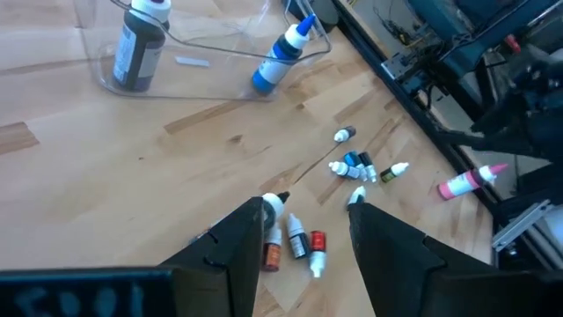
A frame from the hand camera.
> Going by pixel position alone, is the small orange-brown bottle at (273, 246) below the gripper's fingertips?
yes
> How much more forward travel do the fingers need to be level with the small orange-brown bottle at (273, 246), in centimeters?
14.6 cm
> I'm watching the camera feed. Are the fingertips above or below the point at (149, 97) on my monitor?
below
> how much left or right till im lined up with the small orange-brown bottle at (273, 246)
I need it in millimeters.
left by 21 mm
